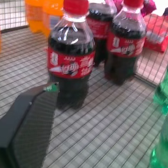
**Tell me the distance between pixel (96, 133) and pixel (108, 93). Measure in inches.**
3.7

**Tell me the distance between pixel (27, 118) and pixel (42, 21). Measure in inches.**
15.9

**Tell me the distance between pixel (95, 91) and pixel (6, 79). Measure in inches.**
6.0

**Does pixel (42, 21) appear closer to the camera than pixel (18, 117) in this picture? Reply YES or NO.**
NO

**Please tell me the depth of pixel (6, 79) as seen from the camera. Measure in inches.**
13.6

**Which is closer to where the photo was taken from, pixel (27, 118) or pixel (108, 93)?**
pixel (27, 118)

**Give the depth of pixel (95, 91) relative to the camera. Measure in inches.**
13.7

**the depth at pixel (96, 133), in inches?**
10.9

